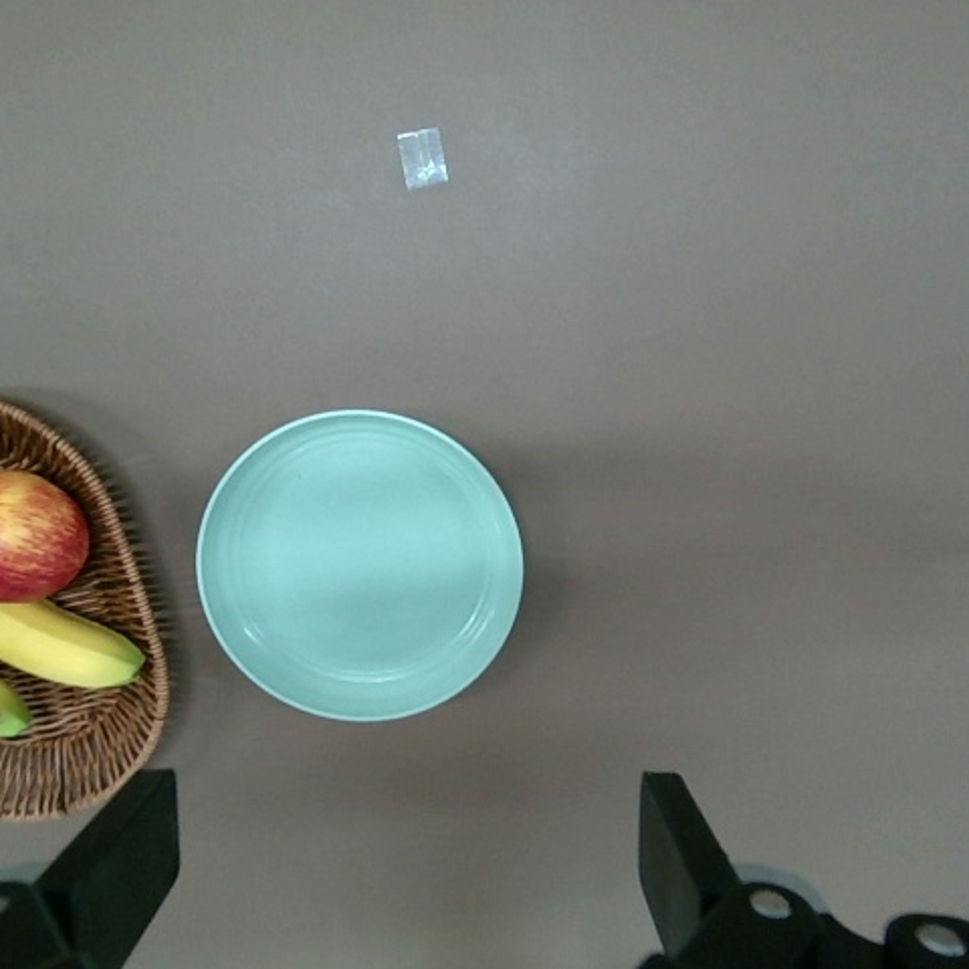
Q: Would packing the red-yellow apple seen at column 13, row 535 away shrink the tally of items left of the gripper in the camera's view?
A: yes
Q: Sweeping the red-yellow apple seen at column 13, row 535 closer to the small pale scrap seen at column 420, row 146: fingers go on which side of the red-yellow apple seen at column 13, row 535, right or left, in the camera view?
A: left
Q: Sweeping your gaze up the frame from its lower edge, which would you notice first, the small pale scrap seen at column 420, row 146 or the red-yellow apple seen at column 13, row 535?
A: the red-yellow apple
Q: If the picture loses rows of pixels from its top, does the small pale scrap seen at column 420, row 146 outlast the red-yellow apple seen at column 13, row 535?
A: no
